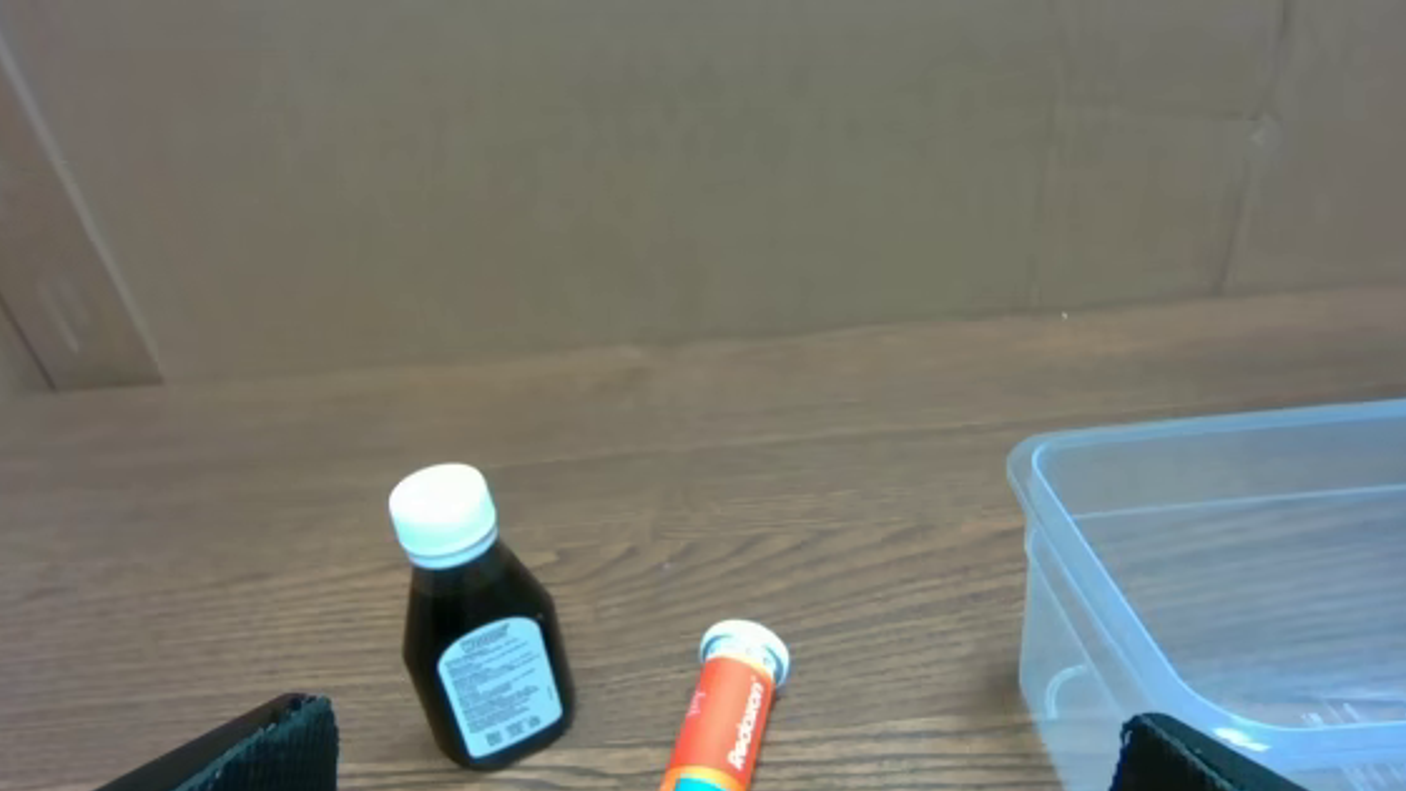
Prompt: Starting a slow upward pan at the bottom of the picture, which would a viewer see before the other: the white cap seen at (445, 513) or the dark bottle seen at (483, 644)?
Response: The dark bottle.

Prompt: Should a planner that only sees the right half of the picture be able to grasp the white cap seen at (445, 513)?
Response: No.

